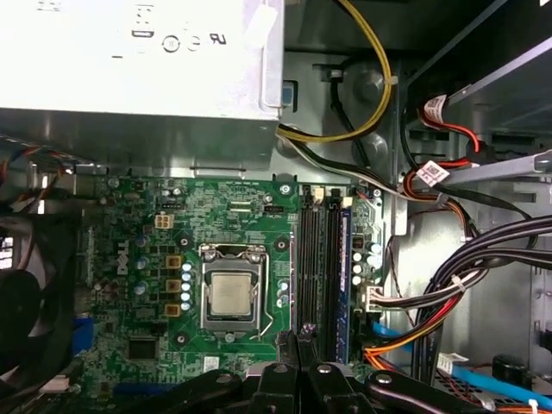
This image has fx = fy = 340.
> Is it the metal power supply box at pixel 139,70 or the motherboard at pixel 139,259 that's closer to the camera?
The metal power supply box.
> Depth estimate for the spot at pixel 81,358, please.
25.8 cm.
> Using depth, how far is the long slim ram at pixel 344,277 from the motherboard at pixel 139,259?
15.5 cm.
